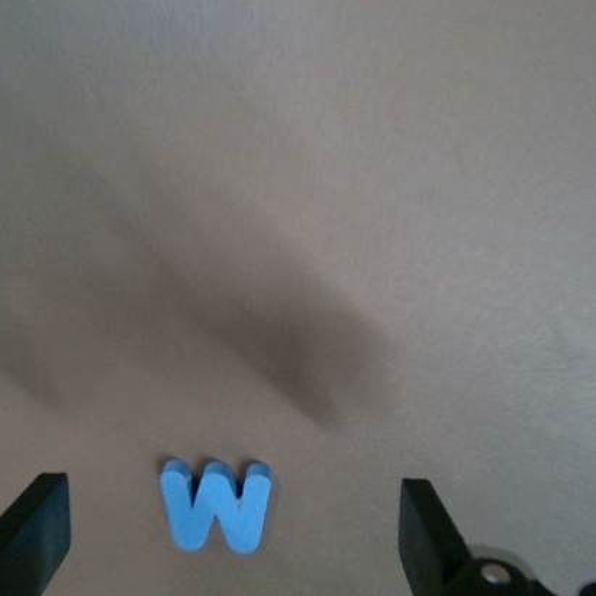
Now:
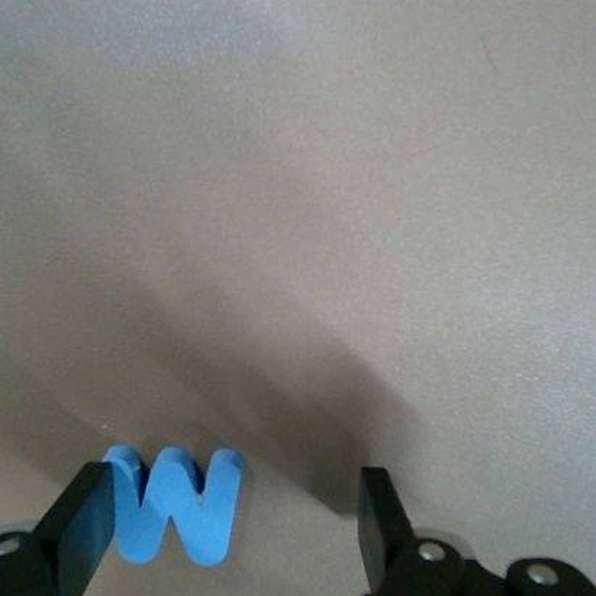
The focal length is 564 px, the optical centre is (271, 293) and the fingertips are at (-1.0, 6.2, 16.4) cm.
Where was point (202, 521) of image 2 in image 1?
[240, 518]
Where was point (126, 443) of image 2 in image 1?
[179, 457]
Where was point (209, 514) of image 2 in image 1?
[246, 513]
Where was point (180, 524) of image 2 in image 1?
[223, 521]
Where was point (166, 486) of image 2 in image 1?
[212, 492]
